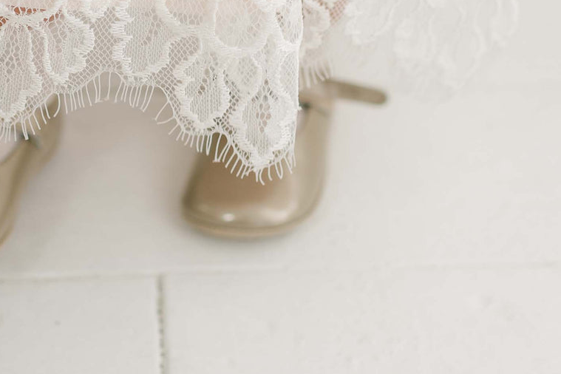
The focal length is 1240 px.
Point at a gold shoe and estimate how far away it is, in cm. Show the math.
Pixel: (274, 195)
Edge pixels: (202, 231), (379, 90)
Apparent size = sqrt((379 - 202)^2 + (231 - 90)^2) = 226 px
Real size: about 9.5 cm
Distance = focal length * real size / apparent size = 1240 * 9.5 / 226 = 52.1 cm
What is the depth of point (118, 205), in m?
0.541
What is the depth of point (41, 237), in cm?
52.2
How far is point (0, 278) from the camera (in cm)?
49.9
